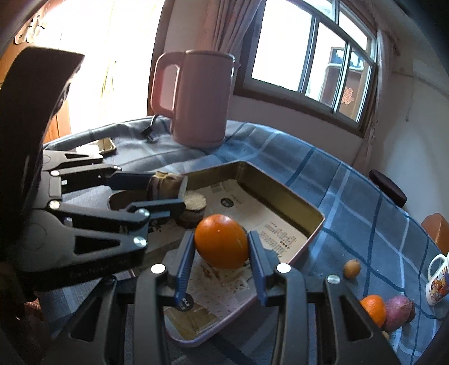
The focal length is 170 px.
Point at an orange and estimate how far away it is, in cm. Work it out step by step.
Position in the image: (220, 238)
Edge pixels: (194, 241), (247, 241)
Size in the image = 247 − 194 = 53 px
Physical size ≈ 3.4 cm
Depth = focal length × physical size ÷ size in the image = 170 × 3.4 ÷ 53 = 10.9 cm
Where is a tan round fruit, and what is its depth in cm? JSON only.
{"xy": [351, 269], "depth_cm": 14.9}
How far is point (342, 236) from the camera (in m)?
0.209
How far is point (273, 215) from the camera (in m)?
0.229
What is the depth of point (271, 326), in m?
0.110
